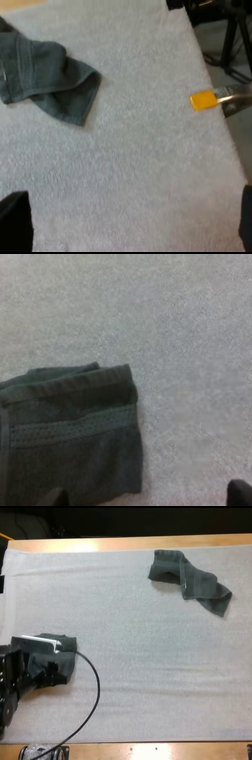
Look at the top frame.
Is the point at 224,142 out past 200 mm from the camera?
yes
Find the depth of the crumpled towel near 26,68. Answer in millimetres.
About 477 mm from the camera.
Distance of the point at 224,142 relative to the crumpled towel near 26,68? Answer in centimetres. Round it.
Roughly 30 cm in a straight line.
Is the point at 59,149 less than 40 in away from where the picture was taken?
yes
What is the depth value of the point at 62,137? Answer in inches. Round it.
I'd say 18 in.
